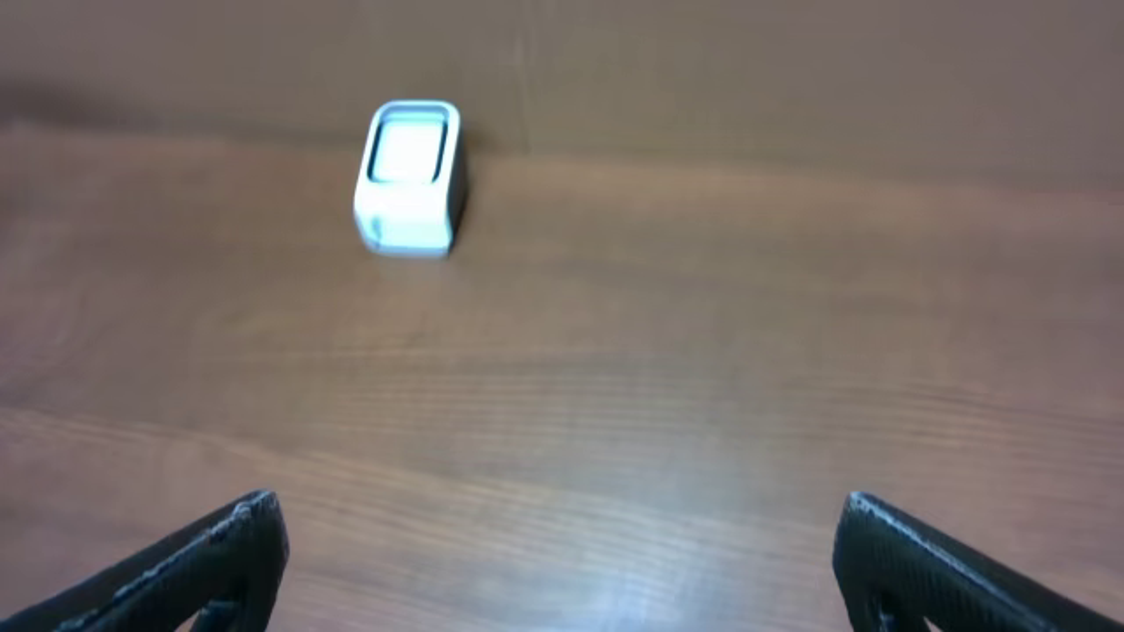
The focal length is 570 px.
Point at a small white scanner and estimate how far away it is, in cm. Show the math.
Pixel: (411, 186)
Opposite edges: (410, 100), (410, 255)
Apparent span = 255 - 100 = 155 px
True span ≈ 15.0 cm
Depth = focal length × true span / apparent span = 570 × 15.0 / 155 = 55.2 cm
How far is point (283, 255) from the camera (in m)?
0.578
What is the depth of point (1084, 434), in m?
0.404
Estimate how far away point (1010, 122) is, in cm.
51.7
